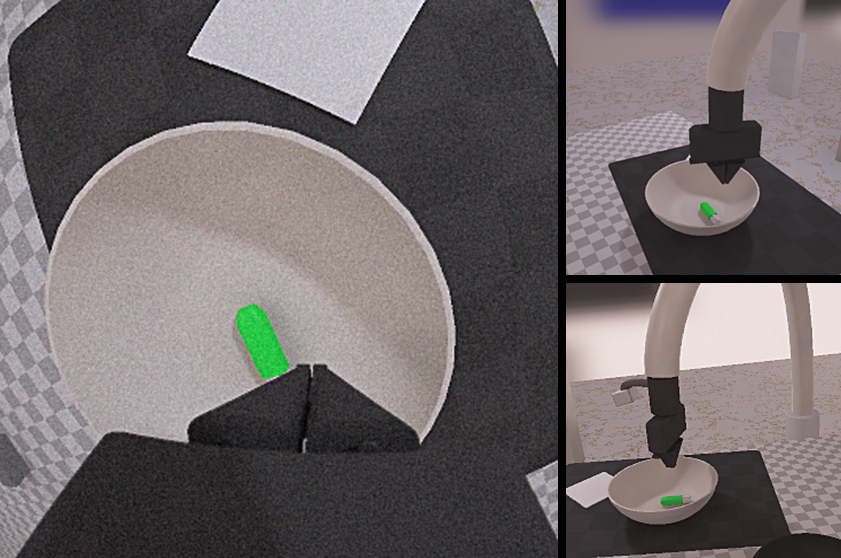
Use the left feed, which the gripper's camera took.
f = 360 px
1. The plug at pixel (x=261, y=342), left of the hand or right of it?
Left
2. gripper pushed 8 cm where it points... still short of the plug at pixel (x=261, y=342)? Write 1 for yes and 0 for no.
0
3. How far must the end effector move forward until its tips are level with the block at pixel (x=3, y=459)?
About 3.0 cm
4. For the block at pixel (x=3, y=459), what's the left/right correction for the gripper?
Left 31.4 cm
